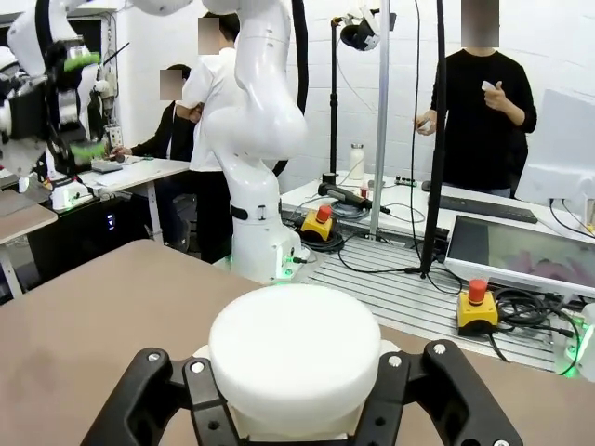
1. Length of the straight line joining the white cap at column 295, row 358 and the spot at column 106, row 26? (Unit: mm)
5384 millimetres.
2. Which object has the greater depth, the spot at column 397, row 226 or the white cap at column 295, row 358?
The spot at column 397, row 226.
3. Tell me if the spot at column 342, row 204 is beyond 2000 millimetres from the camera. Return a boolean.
False
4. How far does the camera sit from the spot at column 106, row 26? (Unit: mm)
3659 millimetres.
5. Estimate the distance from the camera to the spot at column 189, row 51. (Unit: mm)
3252 millimetres.
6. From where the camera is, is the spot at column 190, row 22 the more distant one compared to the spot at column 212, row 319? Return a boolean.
True
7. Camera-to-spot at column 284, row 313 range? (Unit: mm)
98 millimetres.
